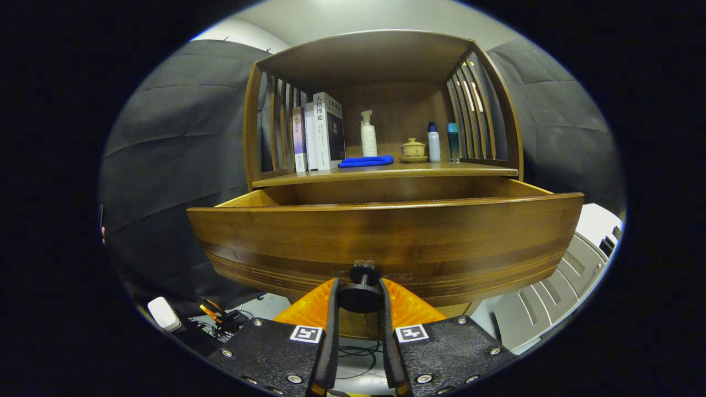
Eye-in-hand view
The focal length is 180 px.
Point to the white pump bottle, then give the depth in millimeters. <368, 135>, 492 mm
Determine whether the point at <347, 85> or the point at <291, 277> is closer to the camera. Pretty sure it's the point at <291, 277>.
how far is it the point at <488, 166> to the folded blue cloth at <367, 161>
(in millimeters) The distance is about 303 mm.
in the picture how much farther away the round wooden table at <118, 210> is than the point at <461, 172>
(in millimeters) There isn't a round wooden table in this view.
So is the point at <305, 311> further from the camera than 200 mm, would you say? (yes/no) No.
